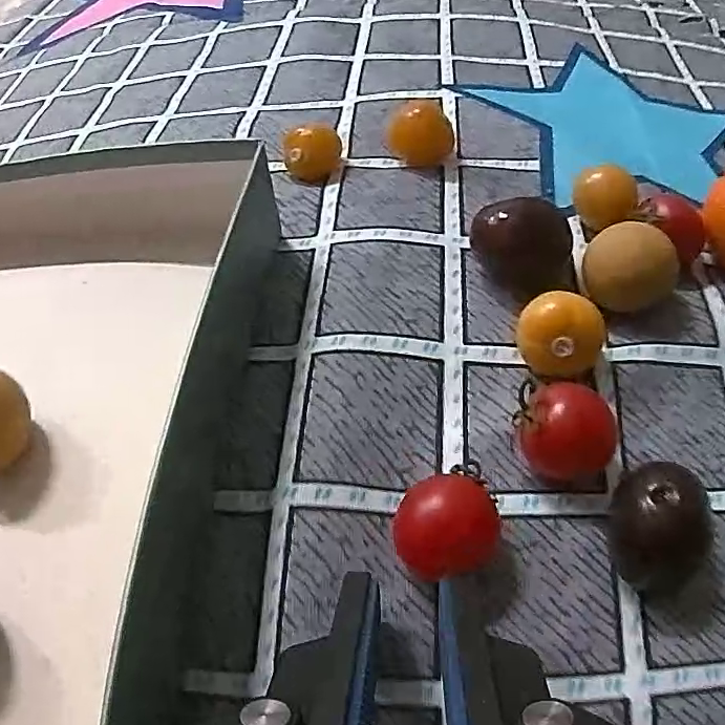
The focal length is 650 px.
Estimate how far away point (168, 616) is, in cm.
11.6
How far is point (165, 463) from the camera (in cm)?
11.6
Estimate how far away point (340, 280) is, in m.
0.182
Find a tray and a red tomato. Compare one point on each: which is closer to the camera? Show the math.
Tray: at (238, 296), depth ≈ 15.7 cm
Red tomato: at (445, 527), depth ≈ 12.5 cm
Depths: 12.5 < 15.7
Closer: red tomato
